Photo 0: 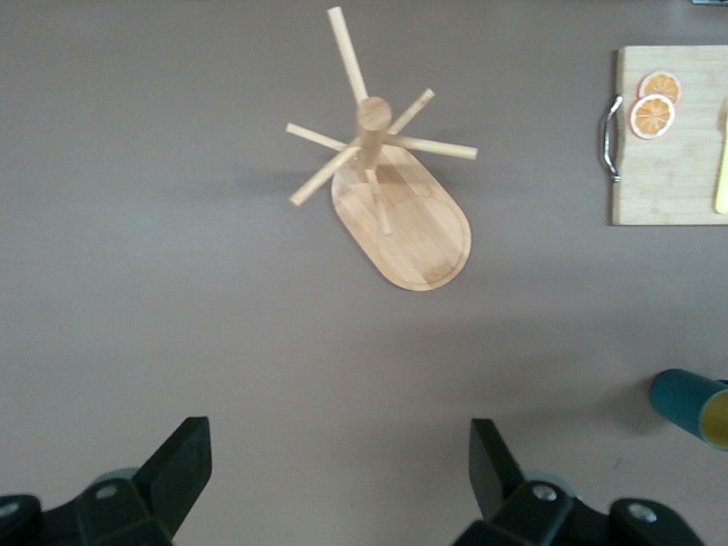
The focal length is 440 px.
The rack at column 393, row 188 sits 59 centimeters from the camera.
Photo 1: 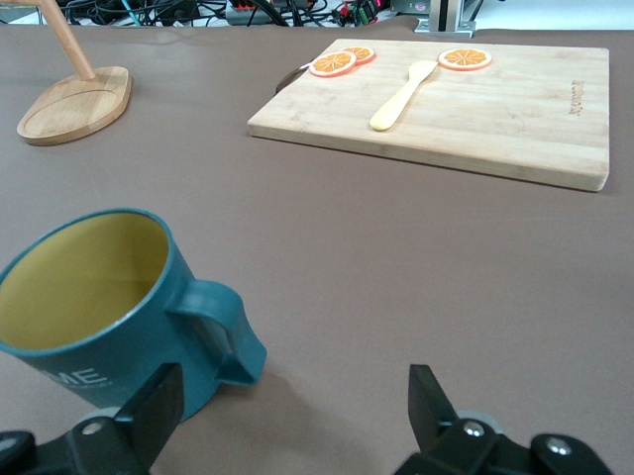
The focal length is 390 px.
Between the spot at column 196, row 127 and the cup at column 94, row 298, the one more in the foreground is the cup at column 94, row 298.
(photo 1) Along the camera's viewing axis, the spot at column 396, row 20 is 57 centimeters out.
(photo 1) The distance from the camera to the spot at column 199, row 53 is 63 centimeters.
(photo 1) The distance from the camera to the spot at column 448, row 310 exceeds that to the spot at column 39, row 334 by 6 centimeters.
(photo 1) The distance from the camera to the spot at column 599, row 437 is 18 centimeters.
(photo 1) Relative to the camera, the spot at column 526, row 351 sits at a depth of 21 centimeters.
